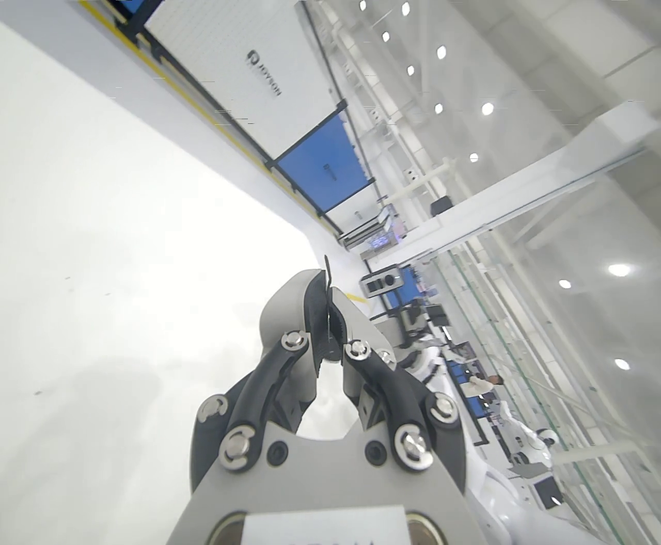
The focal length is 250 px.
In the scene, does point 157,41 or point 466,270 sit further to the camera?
point 466,270

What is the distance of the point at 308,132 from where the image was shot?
7.115ft

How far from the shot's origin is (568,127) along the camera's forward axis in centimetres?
237.8

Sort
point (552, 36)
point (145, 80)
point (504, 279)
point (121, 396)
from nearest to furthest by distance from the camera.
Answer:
point (121, 396), point (145, 80), point (552, 36), point (504, 279)

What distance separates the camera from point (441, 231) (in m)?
3.096

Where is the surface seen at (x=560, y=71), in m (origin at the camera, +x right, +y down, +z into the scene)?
(2.348, -2.183, 2.193)

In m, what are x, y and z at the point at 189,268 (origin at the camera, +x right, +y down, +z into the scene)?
(-0.185, -0.027, 0.316)

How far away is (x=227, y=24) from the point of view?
1.416 meters

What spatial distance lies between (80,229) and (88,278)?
53mm

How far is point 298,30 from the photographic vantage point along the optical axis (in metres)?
1.539

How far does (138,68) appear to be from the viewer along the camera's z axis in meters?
1.349

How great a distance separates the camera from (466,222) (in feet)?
9.637

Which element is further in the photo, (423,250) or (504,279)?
(504,279)

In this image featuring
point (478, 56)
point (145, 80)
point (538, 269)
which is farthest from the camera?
point (538, 269)

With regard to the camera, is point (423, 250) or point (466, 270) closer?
point (423, 250)

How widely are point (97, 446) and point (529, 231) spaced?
483.8 cm

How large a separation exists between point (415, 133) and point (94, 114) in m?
5.599

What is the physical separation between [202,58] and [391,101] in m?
4.320

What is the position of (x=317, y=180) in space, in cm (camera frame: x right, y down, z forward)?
(-9.8, -123.1, 267.2)

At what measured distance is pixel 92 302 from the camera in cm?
20.3

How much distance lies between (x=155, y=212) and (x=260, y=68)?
2027 millimetres

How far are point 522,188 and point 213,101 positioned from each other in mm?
3206

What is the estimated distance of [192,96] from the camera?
1.674 metres
